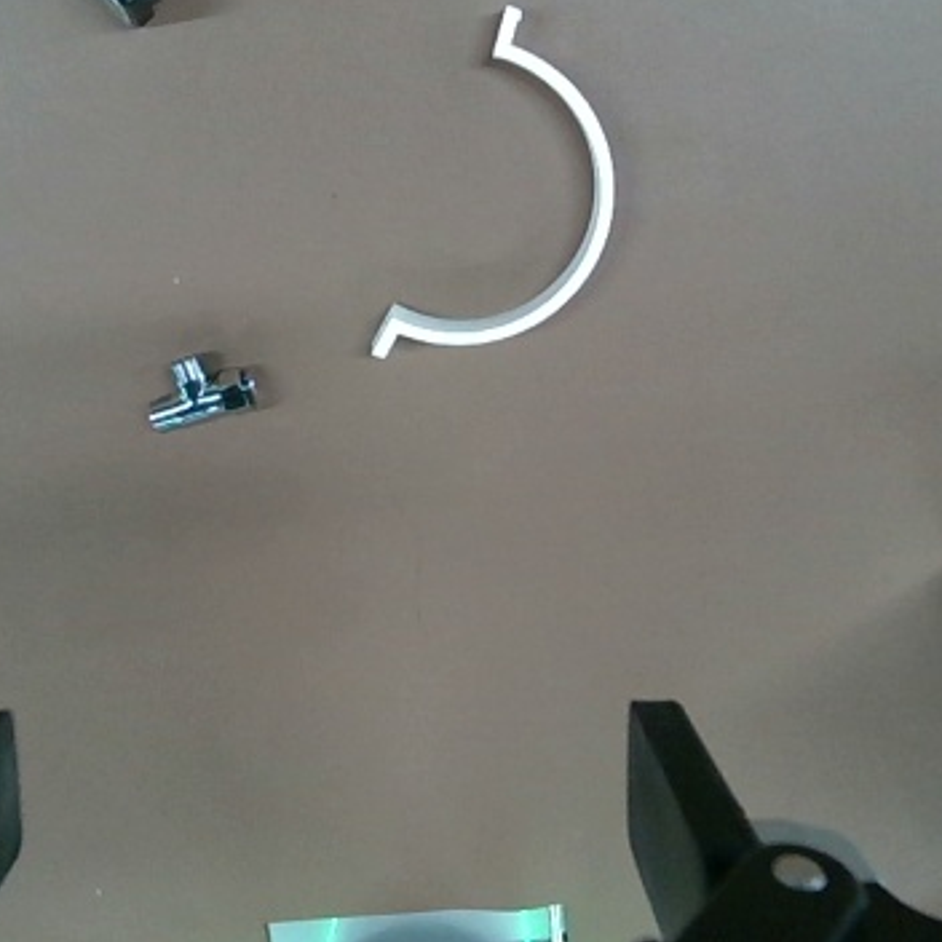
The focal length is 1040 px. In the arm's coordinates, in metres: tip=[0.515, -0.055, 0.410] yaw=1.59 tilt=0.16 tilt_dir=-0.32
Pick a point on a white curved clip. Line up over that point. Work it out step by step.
White curved clip: at (413, 325)
Going straight down, the gripper lands at: (416, 267)
Offset right in the picture: about -0.001 m
Offset up in the picture: about -0.028 m
Picture right, in the arm's axes = (cos(yaw), sin(yaw)) = (cos(1.59), sin(1.59)) = (-0.019, 1.000)
Picture up, in the arm's axes = (-sin(yaw), cos(yaw)) = (-1.000, -0.019)
Move = offset right * picture right + offset up * picture up = -0.001 * (-0.019, 1.000) + (-0.028) * (-1.000, -0.019) = (0.028, 0.000) m
New position = tip + move = (0.515, -0.055) + (0.028, 0.000) = (0.543, -0.055) m
Length of the move = sqrt(0.028^2 + 0.000^2) = 0.028 m
Lined up to begin with (within 0.02 m)? 0.028 >= 0.02, so no
